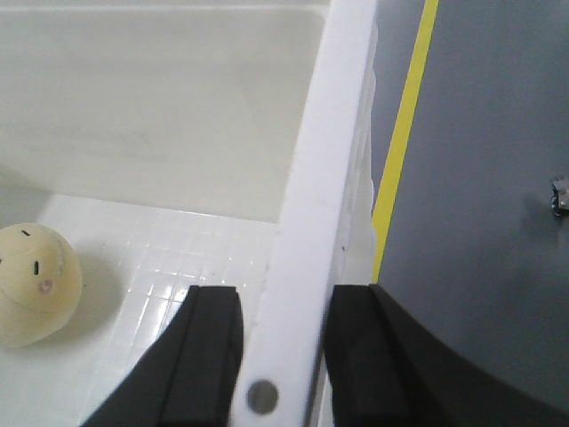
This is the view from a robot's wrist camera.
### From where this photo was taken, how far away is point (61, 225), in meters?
Maybe 0.376 m.

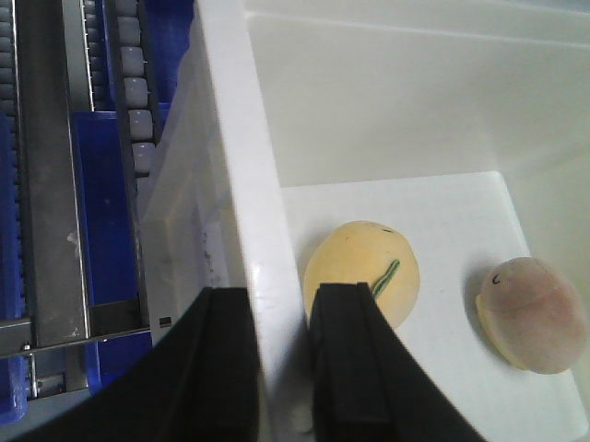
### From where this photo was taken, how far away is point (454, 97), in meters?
Maybe 0.282 m.

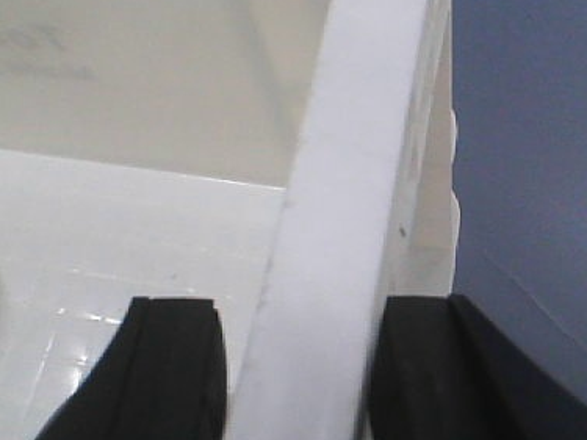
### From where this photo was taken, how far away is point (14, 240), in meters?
Maybe 0.357 m.

